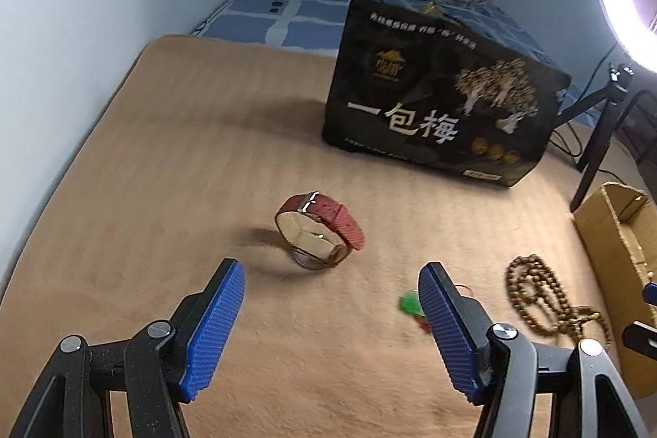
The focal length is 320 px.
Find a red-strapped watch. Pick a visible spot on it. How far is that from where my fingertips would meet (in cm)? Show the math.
Where the fingertips would meet: at (328, 268), depth ~ 13.1 cm
Red-strapped watch: at (320, 229), depth ~ 21.0 cm
Ahead = object depth - fingertip depth = 21.0 - 13.1 = 7.9 cm
Right of the fingertips ~ -0.5 cm
Down from the fingertips ~ -0.5 cm
Straight-line distance = sqrt(ahead**2 + right**2 + down**2) = sqrt(7.9**2 + (-0.5)**2 + (-0.5)**2) = 7.9 cm
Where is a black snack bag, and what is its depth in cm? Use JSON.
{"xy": [422, 89], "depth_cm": 27.8}
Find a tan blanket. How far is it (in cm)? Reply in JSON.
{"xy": [329, 397], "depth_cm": 17.2}
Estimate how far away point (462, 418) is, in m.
0.169
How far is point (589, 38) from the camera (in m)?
1.276
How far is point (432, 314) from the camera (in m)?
0.097
